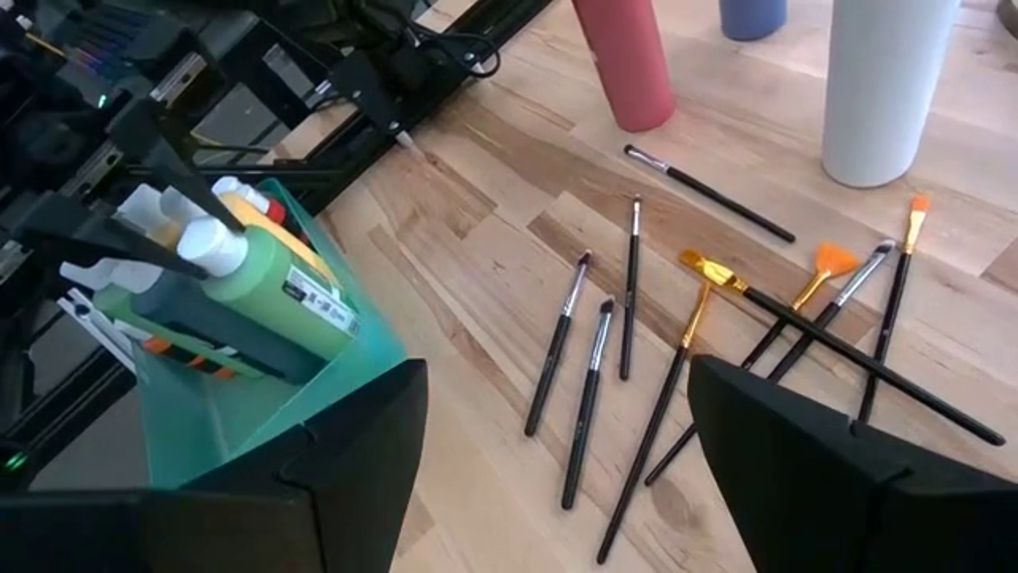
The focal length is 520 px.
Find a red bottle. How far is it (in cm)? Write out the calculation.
Pixel: (641, 64)
Opposite edges: (598, 68), (661, 53)
Size in pixels = sqrt((661 - 598)**2 + (68 - 53)**2) = 65 px
Physical size ~ 4.6 cm
Distance = focal length * physical size / size in pixels = 520 * 4.6 / 65 = 36.8 cm
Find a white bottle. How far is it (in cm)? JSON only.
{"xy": [888, 32], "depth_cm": 22.9}
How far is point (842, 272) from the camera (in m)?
0.294
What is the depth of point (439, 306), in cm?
41.1
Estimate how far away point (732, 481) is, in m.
0.089
